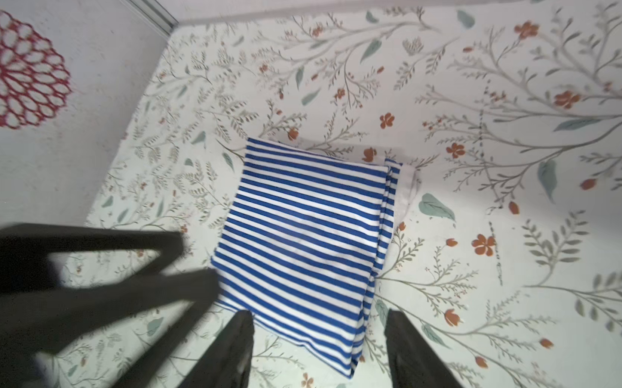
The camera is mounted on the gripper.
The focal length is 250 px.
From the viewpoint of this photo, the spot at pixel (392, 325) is 0.09 metres away.
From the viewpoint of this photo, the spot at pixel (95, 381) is 0.37 metres away.
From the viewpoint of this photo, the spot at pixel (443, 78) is 0.25 metres away.
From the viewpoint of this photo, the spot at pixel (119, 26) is 0.51 metres away.
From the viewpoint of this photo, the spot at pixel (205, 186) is 0.36 metres away.
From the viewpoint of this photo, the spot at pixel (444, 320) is 0.20 metres away.
